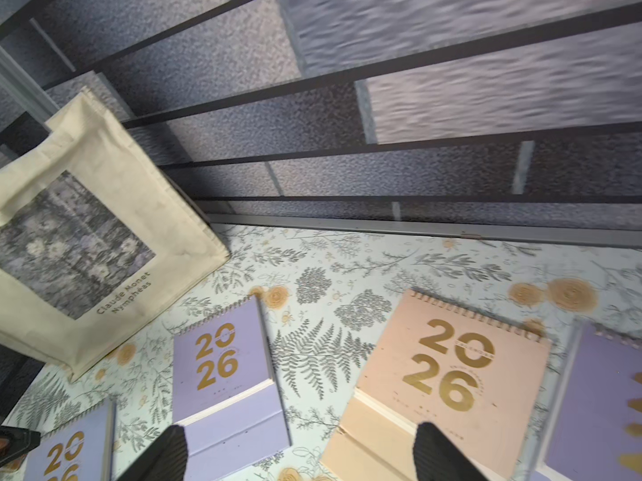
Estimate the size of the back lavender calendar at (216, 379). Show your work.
Real size ~ 20.5 cm
Edge pixels: (203, 321), (237, 470)
Size in the image = sqrt((237 - 203)**2 + (470 - 321)**2) = 153 px
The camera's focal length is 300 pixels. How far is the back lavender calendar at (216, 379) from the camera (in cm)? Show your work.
Distance from the camera = focal length * real size / size in the image = 300 * 20.5 / 153 = 40.2 cm
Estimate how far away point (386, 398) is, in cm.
31.7
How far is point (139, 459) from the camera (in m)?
0.079
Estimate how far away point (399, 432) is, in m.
0.309
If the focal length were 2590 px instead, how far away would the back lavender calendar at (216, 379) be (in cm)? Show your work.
Distance from the camera = focal length * real size / size in the image = 2590 * 20.5 / 153 = 347.0 cm
